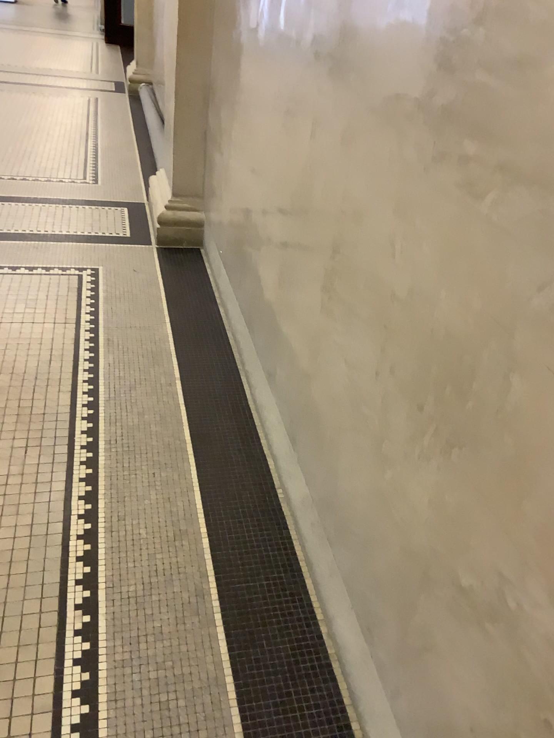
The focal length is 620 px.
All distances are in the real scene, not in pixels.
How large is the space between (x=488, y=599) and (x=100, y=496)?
1.39 metres

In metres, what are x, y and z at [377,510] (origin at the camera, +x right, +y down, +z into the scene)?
(0.21, 0.31, 1.31)

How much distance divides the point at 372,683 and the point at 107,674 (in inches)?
25.4

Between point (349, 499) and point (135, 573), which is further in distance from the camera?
point (135, 573)

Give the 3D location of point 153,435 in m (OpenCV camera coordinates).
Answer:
(-0.46, 0.25, 2.27)

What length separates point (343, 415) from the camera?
1.49m

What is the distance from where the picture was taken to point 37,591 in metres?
1.67

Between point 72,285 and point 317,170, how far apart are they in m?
1.92

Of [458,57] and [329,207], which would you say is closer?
[458,57]

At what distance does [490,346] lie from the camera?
90cm

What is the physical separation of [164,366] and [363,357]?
1.46 meters

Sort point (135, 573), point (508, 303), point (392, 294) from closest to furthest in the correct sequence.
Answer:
point (508, 303) < point (392, 294) < point (135, 573)

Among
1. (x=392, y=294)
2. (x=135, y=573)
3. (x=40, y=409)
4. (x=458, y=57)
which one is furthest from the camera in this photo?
(x=40, y=409)

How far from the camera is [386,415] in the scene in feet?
4.12

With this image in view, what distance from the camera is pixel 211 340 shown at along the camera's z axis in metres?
2.85

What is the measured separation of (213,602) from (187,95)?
2.71m

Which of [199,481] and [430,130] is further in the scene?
[199,481]

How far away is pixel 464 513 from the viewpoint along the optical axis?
988 mm

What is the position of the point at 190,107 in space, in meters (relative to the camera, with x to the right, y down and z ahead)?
(-0.48, -1.42, 3.35)

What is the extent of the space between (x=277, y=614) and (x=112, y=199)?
329cm

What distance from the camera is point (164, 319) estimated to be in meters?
2.98

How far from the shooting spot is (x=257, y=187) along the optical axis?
223 cm

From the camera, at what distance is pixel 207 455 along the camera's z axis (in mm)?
2213
